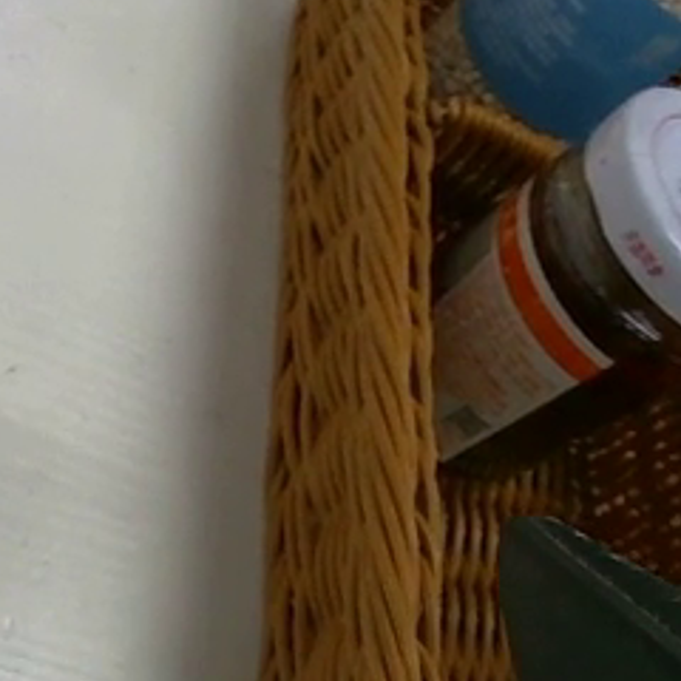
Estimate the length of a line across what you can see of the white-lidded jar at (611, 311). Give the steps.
Real span ~ 5.4 cm
Edges: (543, 178), (653, 392)
Span in the image = sqrt((653 - 543)**2 + (392 - 178)**2) = 241 px
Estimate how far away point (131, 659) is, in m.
0.240
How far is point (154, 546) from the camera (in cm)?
25.5
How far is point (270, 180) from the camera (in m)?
0.327
